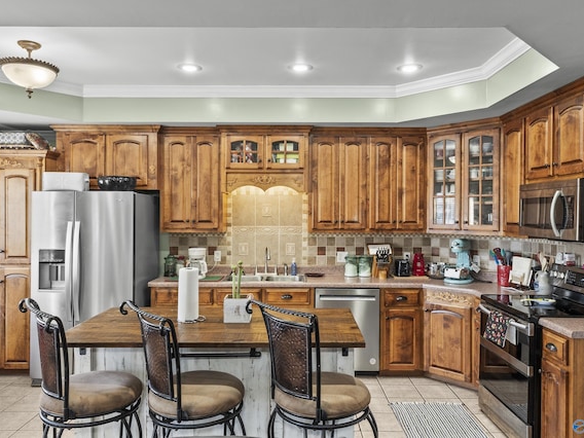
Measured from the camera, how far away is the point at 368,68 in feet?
13.1

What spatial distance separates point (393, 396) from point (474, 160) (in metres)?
2.26

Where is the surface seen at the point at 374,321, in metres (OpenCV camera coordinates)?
(0.78, 0.96, 4.58)

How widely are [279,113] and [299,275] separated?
1.66m

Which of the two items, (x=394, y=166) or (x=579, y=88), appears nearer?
(x=579, y=88)

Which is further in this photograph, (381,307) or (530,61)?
(381,307)

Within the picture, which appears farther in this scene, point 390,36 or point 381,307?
point 381,307

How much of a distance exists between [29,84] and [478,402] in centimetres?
408

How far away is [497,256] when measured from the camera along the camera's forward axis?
461 centimetres

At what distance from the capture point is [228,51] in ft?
11.8

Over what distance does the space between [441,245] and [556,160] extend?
190 cm

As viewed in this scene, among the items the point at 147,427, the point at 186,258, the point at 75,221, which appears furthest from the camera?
the point at 186,258

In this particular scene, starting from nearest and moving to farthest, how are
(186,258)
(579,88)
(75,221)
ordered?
(579,88) < (75,221) < (186,258)

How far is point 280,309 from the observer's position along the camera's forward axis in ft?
7.29

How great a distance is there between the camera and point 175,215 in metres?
4.91

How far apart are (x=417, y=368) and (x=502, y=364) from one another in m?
1.32

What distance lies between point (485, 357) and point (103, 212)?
133 inches

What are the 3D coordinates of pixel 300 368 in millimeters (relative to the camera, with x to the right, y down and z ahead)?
(38, 651, 2121)

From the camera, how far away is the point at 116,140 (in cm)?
481

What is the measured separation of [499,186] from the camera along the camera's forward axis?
4.36m

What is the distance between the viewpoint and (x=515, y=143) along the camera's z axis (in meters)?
4.11

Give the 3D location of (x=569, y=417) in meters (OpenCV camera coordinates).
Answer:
(1.53, 1.10, 2.69)

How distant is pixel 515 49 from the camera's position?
343cm
